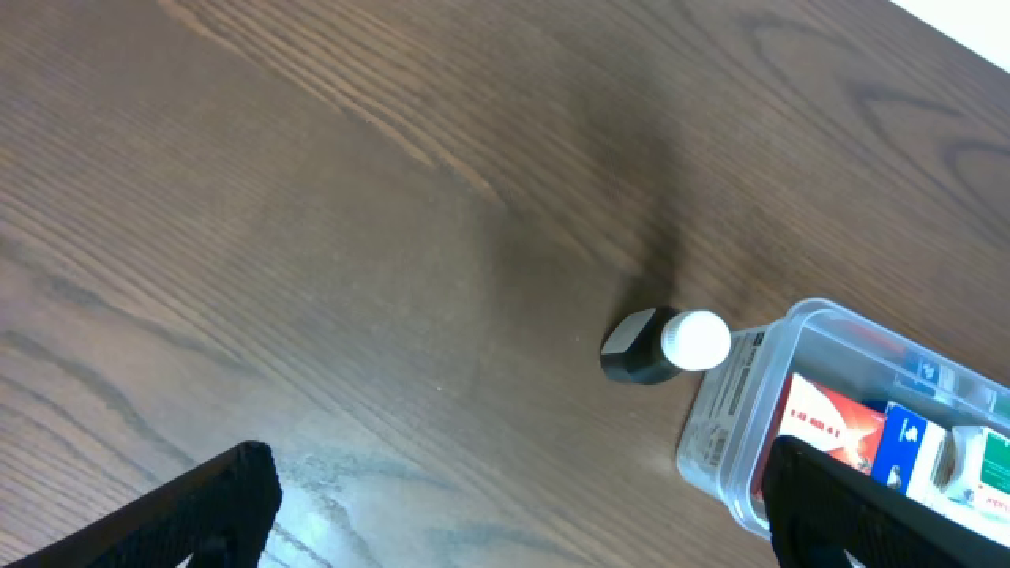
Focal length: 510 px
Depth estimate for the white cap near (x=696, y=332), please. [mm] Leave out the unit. 257
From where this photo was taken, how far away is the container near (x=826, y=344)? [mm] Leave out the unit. 319
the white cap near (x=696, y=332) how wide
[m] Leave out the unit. 0.033
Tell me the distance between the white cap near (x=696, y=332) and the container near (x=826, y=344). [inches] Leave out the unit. 4.8
